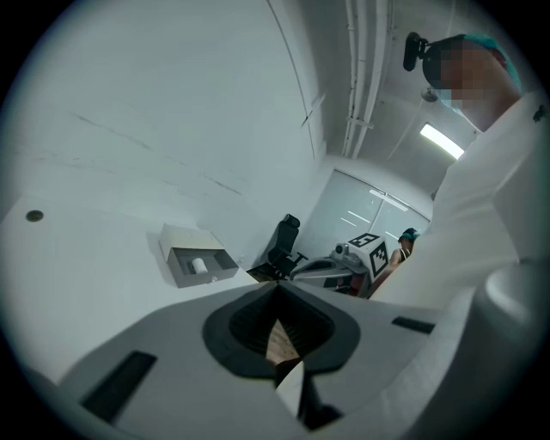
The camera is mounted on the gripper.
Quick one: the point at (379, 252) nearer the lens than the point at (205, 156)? Yes
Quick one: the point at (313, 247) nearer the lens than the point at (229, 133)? No
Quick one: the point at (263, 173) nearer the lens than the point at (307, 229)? Yes
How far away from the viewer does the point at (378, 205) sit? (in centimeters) 177.3 cm
